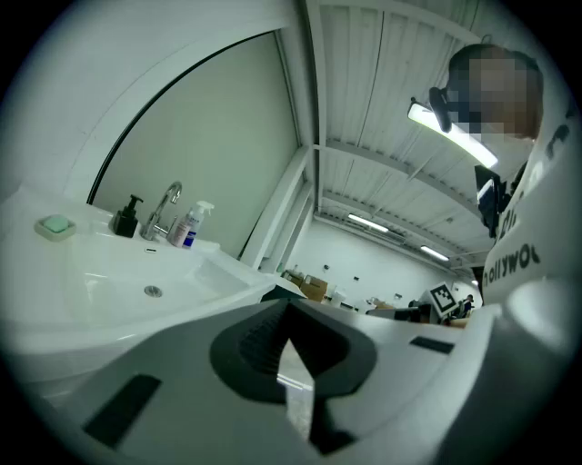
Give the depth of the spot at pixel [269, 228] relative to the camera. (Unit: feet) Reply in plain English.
Around 5.6 feet.

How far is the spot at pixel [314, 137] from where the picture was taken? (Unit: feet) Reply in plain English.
6.0 feet or so.

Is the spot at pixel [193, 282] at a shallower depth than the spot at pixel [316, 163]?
Yes.

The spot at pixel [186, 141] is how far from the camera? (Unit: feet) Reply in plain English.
The spot at pixel [186, 141] sits about 1.9 feet away.

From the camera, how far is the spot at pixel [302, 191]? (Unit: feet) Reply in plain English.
The depth is 9.2 feet.

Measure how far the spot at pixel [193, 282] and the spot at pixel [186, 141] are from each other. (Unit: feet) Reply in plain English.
Roughly 2.5 feet in a straight line.

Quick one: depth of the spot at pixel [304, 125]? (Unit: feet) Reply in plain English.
About 5.1 feet.

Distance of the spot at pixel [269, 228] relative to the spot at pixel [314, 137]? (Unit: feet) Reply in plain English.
Approximately 5.0 feet.

